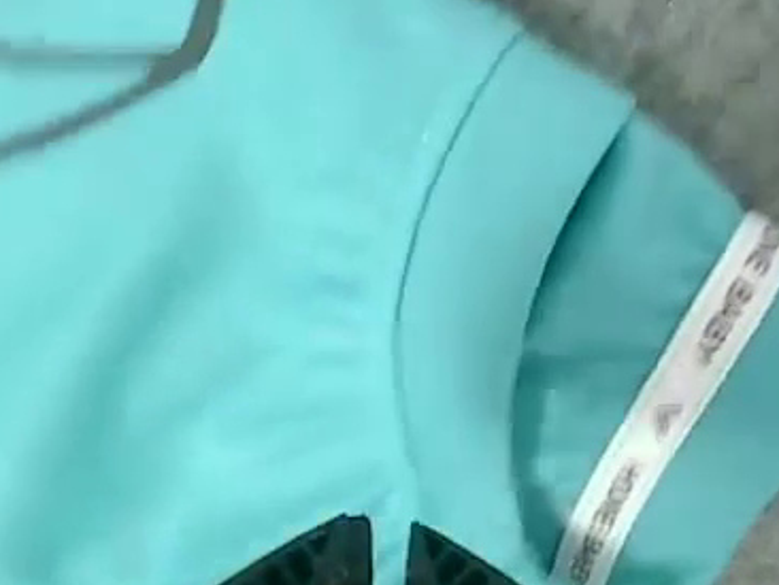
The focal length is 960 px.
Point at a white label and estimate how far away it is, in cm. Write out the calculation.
Position in the image: (724, 315)
Edges: (568, 581), (776, 227)
Size in the image = √((776 − 568)² + (581 − 227)²) = 411 px
Real size ≈ 7.1 cm
Distance from the camera = focal length × real size ÷ size in the image = 960 × 7.1 ÷ 411 = 16.6 cm
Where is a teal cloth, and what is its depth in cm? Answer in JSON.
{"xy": [373, 266], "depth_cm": 15.5}
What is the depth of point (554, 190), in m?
0.15
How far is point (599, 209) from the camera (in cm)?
15.7
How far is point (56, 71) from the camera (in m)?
0.15
